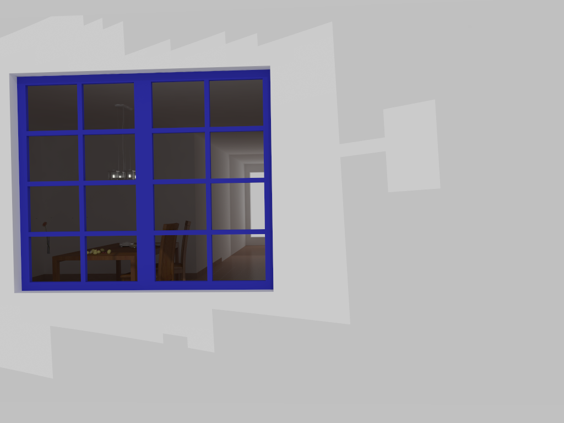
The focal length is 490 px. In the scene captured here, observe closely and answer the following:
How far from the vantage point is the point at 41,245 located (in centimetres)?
845

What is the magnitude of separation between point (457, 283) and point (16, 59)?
3.16 meters

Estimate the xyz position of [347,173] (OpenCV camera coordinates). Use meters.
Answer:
(0.41, -0.24, 3.07)

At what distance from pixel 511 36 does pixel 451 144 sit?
746mm

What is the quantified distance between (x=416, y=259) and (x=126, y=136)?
6611 mm

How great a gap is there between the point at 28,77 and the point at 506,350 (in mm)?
3546

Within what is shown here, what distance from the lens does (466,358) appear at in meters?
3.04

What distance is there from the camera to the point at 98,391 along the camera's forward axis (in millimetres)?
3175

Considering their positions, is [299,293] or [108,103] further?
[108,103]

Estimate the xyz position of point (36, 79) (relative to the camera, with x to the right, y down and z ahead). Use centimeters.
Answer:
(-163, -88, 325)

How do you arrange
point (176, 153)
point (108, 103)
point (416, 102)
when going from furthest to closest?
point (176, 153)
point (108, 103)
point (416, 102)

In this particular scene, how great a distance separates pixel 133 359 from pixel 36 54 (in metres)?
2.07

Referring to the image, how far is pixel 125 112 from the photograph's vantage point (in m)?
6.43

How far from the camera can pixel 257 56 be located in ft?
10.1

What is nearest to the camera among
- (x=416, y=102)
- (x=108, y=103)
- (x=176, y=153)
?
(x=416, y=102)

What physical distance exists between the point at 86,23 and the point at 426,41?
2159 mm

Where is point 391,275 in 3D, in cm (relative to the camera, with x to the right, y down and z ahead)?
(69, 40, 306)

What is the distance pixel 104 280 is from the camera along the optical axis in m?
8.33

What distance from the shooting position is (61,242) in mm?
8515

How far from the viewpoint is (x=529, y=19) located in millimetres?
2991

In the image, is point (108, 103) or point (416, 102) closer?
point (416, 102)

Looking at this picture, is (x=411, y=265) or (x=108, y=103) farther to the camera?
(x=108, y=103)

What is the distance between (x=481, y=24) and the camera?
9.86 ft
